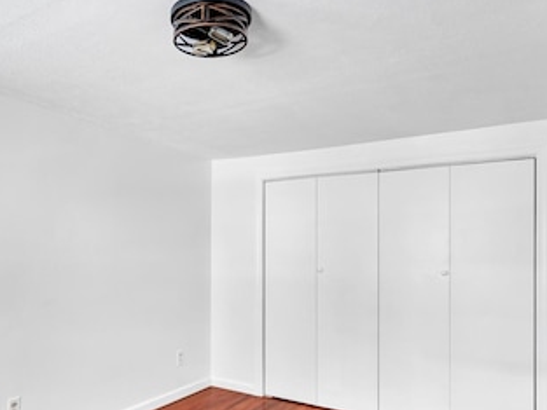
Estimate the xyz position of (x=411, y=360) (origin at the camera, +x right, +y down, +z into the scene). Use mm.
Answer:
(992, 1176, 3576)

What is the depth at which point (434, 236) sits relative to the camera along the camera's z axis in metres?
3.62

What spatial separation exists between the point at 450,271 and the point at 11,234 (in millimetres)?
2972

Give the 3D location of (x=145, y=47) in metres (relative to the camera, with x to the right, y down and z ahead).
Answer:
(-0.57, -0.67, 2.00)

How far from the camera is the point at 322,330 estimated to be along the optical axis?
3897mm

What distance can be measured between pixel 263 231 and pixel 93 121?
5.92 ft

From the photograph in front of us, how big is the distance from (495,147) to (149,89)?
2380mm

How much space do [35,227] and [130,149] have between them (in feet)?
3.49

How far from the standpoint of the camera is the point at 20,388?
94.2 inches

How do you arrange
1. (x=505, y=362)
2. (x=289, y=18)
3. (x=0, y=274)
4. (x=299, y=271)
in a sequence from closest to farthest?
1. (x=289, y=18)
2. (x=0, y=274)
3. (x=505, y=362)
4. (x=299, y=271)

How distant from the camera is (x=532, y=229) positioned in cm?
339

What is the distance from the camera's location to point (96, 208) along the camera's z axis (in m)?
3.07

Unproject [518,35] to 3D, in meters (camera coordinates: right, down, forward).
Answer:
(0.94, -0.66, 2.13)

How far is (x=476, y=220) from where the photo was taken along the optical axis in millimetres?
3525

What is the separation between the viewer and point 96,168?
310 cm

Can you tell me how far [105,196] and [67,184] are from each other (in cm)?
35

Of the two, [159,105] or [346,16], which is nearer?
[346,16]

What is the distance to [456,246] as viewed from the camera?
355cm

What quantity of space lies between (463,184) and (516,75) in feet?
3.67

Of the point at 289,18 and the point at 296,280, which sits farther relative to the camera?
the point at 296,280

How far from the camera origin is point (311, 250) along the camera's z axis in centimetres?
400

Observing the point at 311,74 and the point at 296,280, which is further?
the point at 296,280

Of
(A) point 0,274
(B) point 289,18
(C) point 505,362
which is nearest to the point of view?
(B) point 289,18
